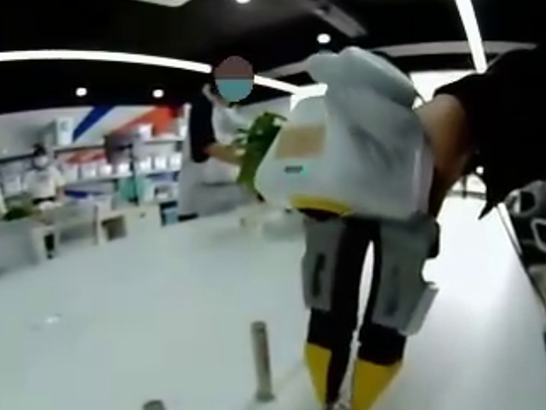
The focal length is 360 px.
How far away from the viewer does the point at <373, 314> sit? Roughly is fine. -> Close to 19 centimetres.
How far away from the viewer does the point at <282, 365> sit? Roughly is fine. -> Close to 28 centimetres.
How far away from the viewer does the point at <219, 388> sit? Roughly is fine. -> Close to 25 centimetres.
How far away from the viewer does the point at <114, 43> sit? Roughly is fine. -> Close to 346 centimetres.
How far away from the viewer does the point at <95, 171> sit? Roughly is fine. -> Close to 403 centimetres.
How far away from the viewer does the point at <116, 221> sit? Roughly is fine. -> Close to 306 centimetres.
